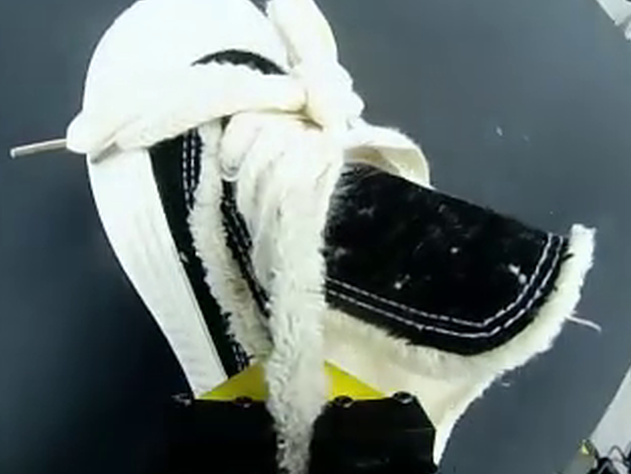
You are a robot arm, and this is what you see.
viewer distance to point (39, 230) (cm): 21.3
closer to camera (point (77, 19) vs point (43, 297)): point (43, 297)
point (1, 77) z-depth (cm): 22.1
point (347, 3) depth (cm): 29.1
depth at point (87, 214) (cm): 22.2
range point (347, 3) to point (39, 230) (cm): 27.0
